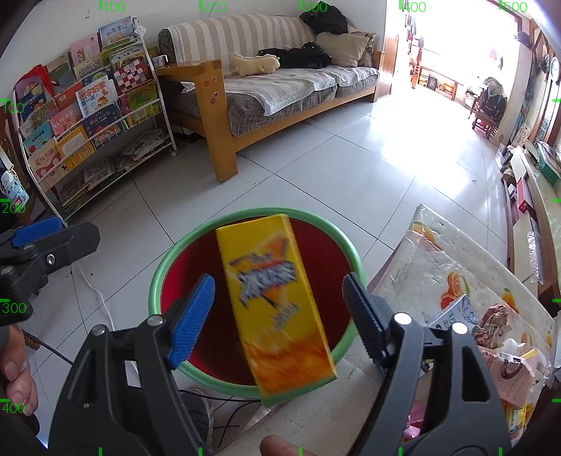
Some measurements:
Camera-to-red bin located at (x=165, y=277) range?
It's roughly 23 centimeters from the lens.
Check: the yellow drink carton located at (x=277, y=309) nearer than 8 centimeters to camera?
no
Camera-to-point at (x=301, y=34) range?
Depth: 136 centimeters.
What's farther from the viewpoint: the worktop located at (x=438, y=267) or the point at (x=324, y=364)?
The worktop located at (x=438, y=267) is deeper.
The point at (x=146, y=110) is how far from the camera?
Roughly 94 centimeters from the viewpoint.
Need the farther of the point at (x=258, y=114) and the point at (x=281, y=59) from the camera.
The point at (x=281, y=59), by depth.
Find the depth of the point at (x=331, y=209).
Roughly 92 centimeters.
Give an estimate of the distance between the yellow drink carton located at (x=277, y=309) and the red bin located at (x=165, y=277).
approx 17 centimeters
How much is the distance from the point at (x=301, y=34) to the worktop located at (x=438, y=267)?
roughly 202 centimeters
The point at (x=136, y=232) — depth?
Close to 85 centimeters.
